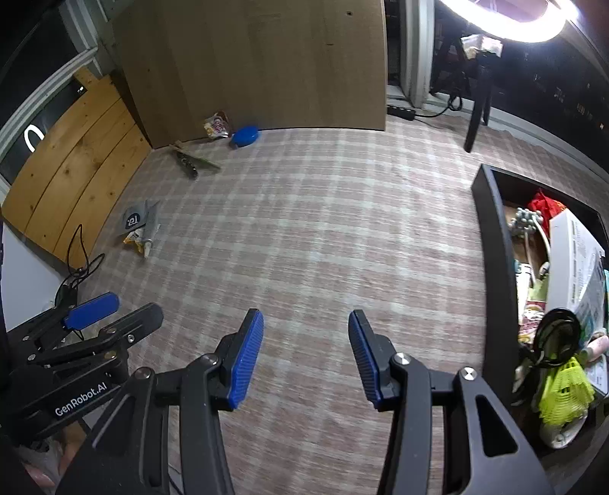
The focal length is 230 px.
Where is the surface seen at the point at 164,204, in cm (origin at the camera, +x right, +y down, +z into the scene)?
(-24.6, -8.5, 35.3)

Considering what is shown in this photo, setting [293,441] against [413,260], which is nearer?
[293,441]

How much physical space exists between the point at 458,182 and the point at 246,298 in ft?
1.042

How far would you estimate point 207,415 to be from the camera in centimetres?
4.9

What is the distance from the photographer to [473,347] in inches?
6.96

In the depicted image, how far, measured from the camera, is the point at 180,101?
35.7 cm

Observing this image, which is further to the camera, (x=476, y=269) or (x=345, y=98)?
(x=345, y=98)

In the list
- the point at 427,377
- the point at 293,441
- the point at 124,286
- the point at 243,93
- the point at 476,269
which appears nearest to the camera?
the point at 427,377

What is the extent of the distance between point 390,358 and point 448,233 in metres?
0.222

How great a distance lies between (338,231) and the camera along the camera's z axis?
0.869 ft

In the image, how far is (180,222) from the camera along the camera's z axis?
0.322 metres

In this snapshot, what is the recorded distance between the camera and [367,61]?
0.821ft

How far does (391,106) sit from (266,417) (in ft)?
1.681

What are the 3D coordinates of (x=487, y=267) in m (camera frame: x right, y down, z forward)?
(0.208, 0.017, 0.206)

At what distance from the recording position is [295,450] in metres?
0.165

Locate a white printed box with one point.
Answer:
(575, 259)

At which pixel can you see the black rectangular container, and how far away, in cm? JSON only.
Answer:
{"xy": [495, 267], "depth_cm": 18.8}

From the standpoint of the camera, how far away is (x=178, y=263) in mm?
287

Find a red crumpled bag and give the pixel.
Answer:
[544,206]

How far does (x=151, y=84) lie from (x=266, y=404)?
23.64 inches
